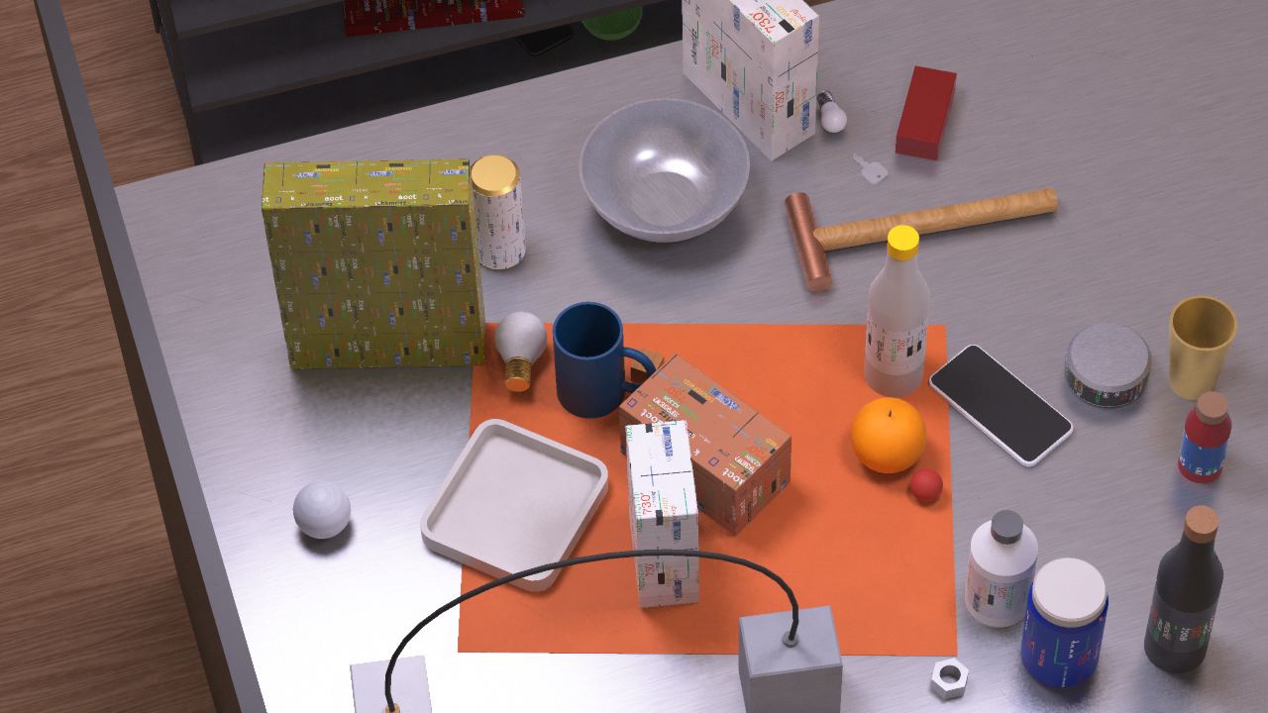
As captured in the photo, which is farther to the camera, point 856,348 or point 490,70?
point 490,70

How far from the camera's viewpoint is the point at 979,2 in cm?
382.2

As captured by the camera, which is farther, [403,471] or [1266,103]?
[1266,103]

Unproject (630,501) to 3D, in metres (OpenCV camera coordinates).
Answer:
(-0.003, 0.140, 3.382)

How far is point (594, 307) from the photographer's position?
11.414ft

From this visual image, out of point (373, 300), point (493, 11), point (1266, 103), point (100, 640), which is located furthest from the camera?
point (493, 11)

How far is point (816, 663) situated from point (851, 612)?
15.9cm

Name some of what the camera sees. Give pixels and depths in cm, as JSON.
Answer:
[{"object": "ball", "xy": [321, 509], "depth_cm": 340.9}, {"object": "bottle", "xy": [898, 319], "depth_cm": 341.8}]

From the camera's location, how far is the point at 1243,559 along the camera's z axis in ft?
11.210

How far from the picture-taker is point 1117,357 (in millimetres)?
3511

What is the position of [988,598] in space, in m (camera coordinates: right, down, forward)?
(0.338, 0.231, 3.340)

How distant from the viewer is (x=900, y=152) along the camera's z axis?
370.2 cm

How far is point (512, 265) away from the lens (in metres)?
3.628

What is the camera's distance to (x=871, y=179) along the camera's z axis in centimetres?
368.5

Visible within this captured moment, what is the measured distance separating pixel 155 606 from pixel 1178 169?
4.678 feet

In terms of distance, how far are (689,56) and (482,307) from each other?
1.280 feet

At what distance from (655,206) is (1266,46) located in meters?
0.692

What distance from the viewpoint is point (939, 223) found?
3.629 meters
